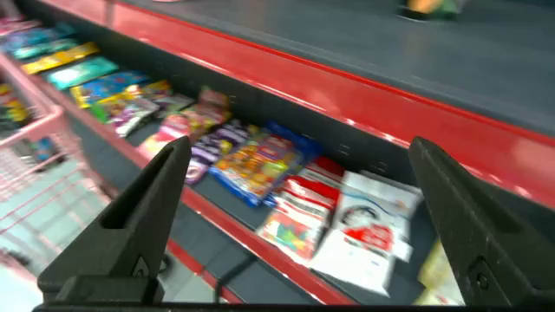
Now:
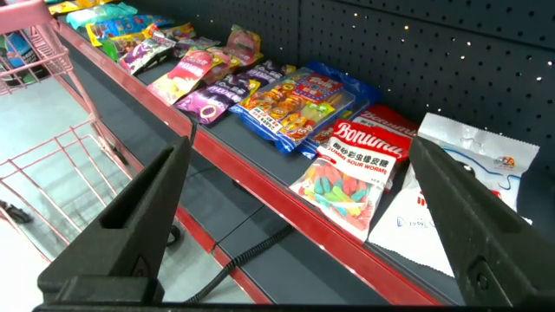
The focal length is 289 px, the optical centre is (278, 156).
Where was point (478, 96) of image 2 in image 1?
[383, 155]
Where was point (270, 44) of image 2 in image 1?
[236, 104]
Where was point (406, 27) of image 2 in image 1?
hidden
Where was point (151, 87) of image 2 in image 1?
[140, 149]
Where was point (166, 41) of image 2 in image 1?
[149, 104]
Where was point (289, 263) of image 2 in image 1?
[265, 277]
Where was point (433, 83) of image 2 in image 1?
[355, 144]
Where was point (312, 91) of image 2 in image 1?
[270, 151]
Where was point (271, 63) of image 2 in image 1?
[238, 122]
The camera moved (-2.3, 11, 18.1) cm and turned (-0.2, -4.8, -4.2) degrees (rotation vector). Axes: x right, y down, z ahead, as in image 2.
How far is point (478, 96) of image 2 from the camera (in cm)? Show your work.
Match in image 1: (383, 155)
Lens distortion: small
With the camera's turn undone = (383, 155) rotated by (0.2, 4.8, 4.2) degrees = (411, 163)
Disparity in x = 411 − 478 = -67 px
Pixels from centre = 411 − 278 = 133 px
Depth = (focal length × move right − pixels from centre × move ahead) / disparity = (289 × (-2.3) − 133 × 18.1) / (-67) = (-664.7 − 2407.3) / (-67) = -3072 / (-67) = 45.9 cm
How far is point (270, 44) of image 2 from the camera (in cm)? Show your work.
Match in image 1: (236, 104)
Lens distortion: small
With the camera's turn undone = (236, 104) rotated by (0.2, 4.8, 4.2) degrees = (264, 101)
Disparity in y = 101 − 44 = 57 px
Pixels from centre = 101 − 156 = -55 px
Depth = (focal length × move down − pixels from centre × move ahead) / disparity = (289 × 11 − (-55) × 18.1) / 57 = (3179 − (-995.5)) / 57 = 4174.5 / 57 = 73.2 cm
